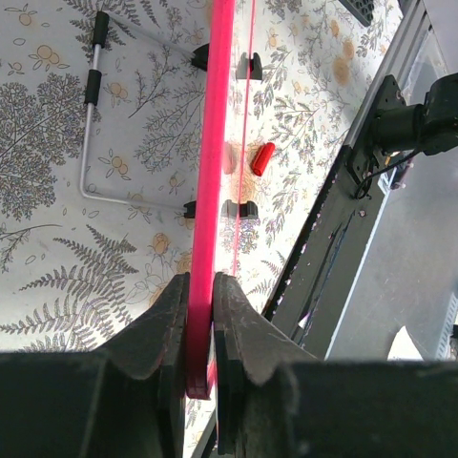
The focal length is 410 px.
[request] quick check: the marker at pixel (264, 153) left or right of the tool tip
(A) left
(B) right
[reply] (B) right
[request] remaining gripper advance to the marker at pixel (264, 153)?
(A) 0.417 m
(B) 0.275 m
(C) 0.181 m
(D) 0.633 m
[reply] (B) 0.275 m
